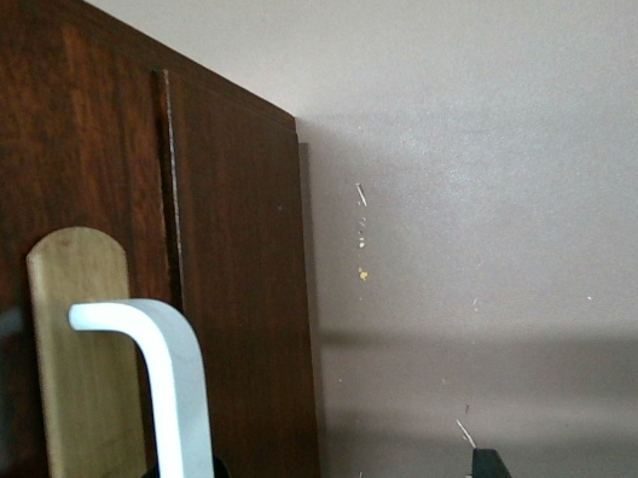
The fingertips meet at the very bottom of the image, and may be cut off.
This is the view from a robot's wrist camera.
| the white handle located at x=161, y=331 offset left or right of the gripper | left: 4.1 centimeters |
